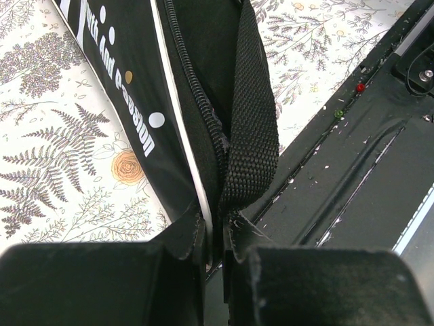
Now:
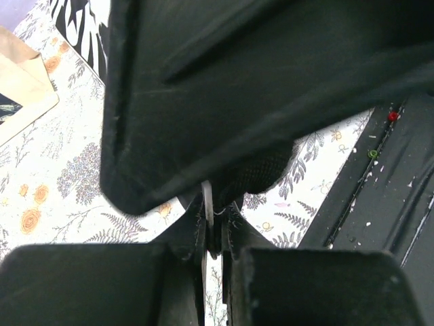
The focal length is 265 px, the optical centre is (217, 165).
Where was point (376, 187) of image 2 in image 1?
[338, 138]
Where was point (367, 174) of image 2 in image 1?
[333, 127]
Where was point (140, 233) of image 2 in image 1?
[98, 138]
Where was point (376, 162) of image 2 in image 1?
[342, 118]
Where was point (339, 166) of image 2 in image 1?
[311, 115]
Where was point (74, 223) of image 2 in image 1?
[12, 114]
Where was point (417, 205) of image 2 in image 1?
[367, 159]
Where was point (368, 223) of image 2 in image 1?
[327, 166]
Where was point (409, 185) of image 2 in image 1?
[365, 142]
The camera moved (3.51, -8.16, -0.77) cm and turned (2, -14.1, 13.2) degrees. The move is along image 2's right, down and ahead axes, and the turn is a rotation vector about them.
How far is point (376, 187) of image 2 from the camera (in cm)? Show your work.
In image 1: (338, 138)
Lens distortion: small
Corrected for the turn = (338, 138) rotated by (-2, 14.1, -13.2) degrees = (417, 104)
Disparity in y = 104 - 187 = -83 px
Pixels from centre = 104 - 165 = -61 px
Depth = (focal length * move down - pixels from centre * move ahead) / disparity = (265 * (-8.16) - (-61) * (-0.77)) / (-83) = (-2162.4 - 46.97) / (-83) = -2209.37 / (-83) = 26.6 cm
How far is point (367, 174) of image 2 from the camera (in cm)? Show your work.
In image 1: (333, 127)
Lens distortion: small
Corrected for the turn = (333, 127) rotated by (-2, 14.1, -13.2) degrees = (407, 94)
Disparity in y = 94 - 174 = -80 px
Pixels from centre = 94 - 165 = -71 px
Depth = (focal length * move down - pixels from centre * move ahead) / disparity = (265 * (-8.16) - (-71) * (-0.77)) / (-80) = (-2162.4 - 54.67) / (-80) = -2217.07 / (-80) = 27.7 cm
